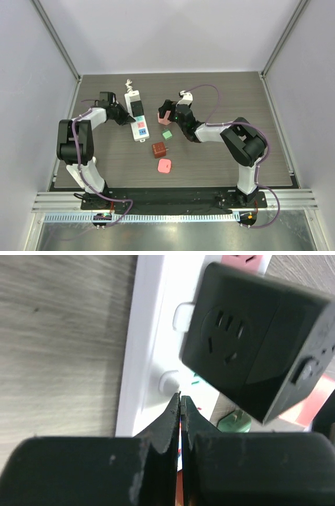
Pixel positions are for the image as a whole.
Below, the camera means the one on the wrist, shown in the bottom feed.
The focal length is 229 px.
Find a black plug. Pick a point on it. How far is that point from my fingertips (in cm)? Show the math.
Where the fingertips would meet: at (181, 397), depth ≈ 14.9 cm
Black plug: at (261, 338), depth ≈ 9.5 cm
Ahead = object depth - fingertip depth = 9.5 - 14.9 = -5.4 cm
Right of the fingertips ≈ 3.5 cm
Down from the fingertips ≈ -3.1 cm
Distance = √(ahead² + right² + down²) = √((-5.4)² + 3.5² + (-3.1)²) = 7.1 cm
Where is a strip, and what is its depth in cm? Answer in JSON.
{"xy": [145, 345], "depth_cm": 12.1}
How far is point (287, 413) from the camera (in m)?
0.236
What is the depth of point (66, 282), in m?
0.106
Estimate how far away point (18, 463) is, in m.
0.032
